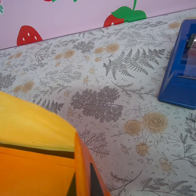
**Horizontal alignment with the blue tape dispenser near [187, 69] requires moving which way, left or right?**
Right, I think.

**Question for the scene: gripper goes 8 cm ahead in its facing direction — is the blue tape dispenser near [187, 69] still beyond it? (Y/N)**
Y

